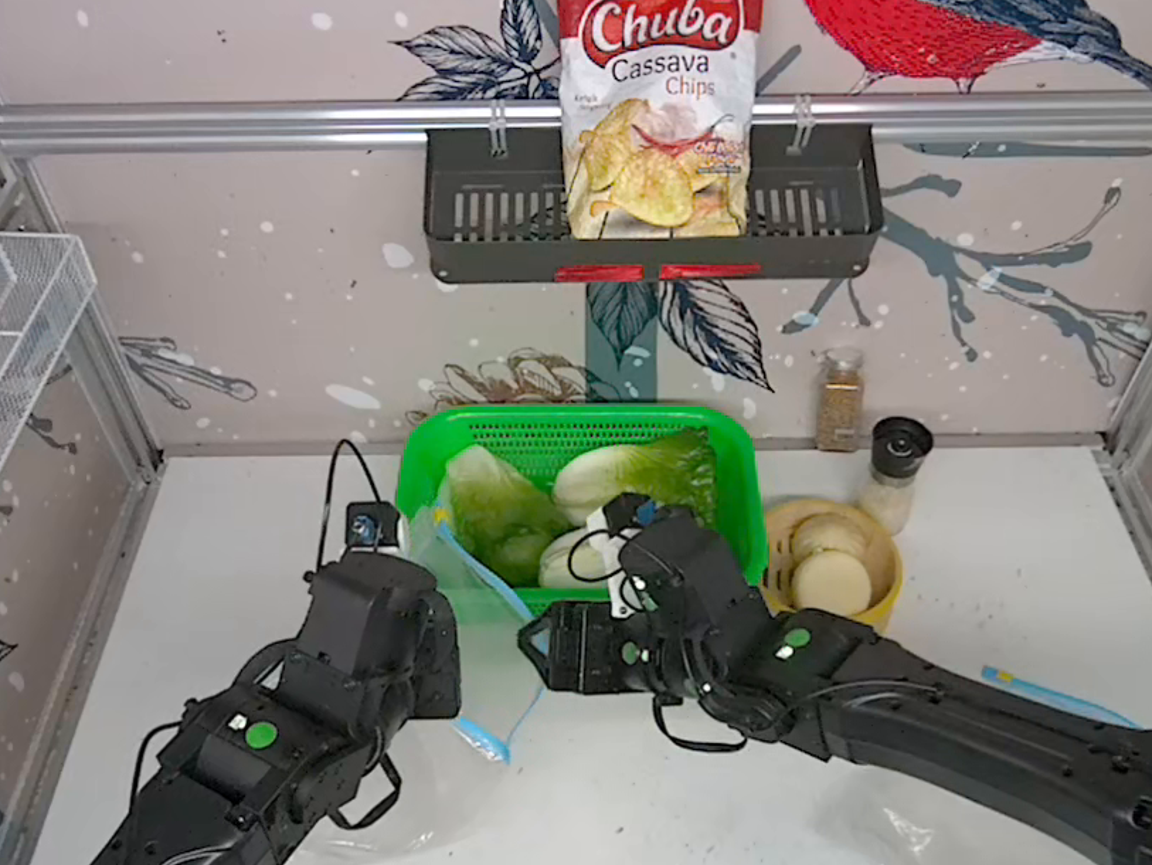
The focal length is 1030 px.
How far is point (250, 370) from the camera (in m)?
1.204
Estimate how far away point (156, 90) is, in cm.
94.2
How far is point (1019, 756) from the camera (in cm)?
51.8
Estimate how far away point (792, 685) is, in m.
0.602
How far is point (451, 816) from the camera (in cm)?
88.5
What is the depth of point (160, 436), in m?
1.268
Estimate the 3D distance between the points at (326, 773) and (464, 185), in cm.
62.7
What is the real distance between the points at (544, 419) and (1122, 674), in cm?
65.6
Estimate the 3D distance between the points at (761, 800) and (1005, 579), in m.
0.388
